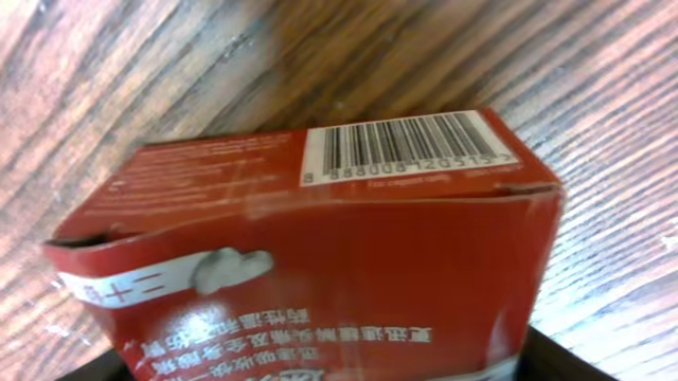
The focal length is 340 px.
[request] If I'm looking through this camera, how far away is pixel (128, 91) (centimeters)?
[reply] 6.5 centimeters
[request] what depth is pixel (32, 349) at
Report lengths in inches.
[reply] 4.2 inches
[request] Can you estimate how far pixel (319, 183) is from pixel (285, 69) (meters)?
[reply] 0.027 meters
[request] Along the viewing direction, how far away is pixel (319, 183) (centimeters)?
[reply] 4.9 centimeters
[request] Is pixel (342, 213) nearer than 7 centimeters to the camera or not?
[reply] yes
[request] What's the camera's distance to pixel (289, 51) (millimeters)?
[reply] 62 millimeters
